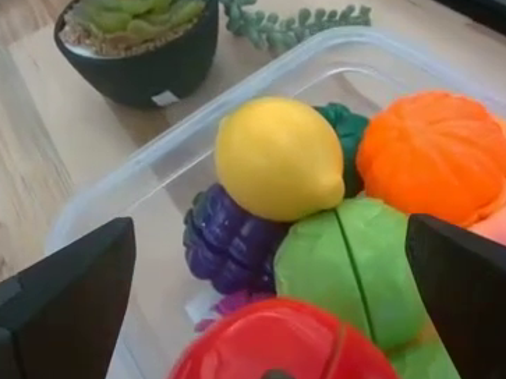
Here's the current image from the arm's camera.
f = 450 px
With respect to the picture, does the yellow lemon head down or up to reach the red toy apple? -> down
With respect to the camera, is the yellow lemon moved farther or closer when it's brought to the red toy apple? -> closer
